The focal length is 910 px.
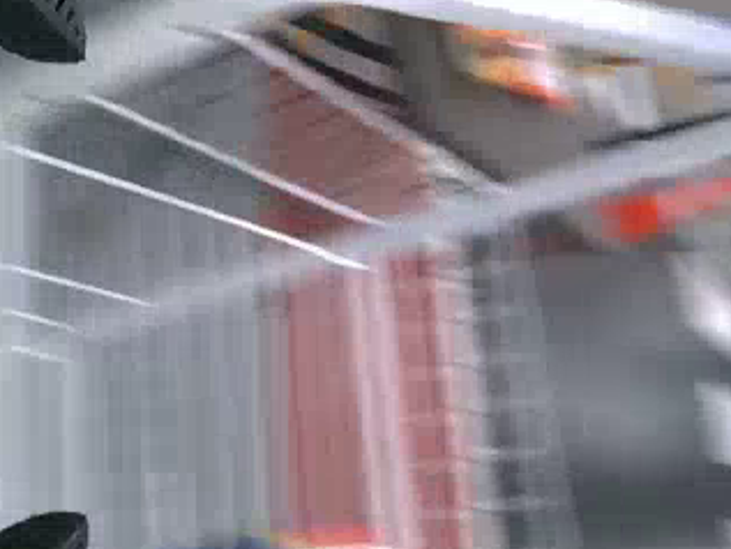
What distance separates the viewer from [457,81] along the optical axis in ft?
4.151

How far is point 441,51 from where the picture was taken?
1.247 meters

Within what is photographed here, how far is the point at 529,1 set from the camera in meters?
0.319

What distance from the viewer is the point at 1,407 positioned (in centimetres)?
33.7

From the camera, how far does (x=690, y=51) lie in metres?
0.352

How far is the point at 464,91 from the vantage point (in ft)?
4.178

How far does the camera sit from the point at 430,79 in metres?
1.203
